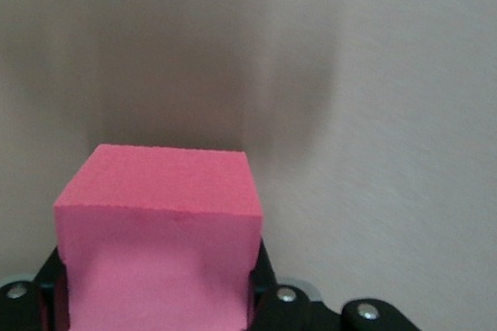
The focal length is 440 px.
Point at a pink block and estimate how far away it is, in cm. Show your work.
Pixel: (158, 224)
Edges: (61, 256), (256, 256)
Apparent size = 256 - 61 = 195 px
True size ≈ 5.9 cm
Distance from the camera = focal length * true size / apparent size = 440 * 5.9 / 195 = 13.3 cm
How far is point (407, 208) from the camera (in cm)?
17.6
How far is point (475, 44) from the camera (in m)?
0.16
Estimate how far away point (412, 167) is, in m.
0.17
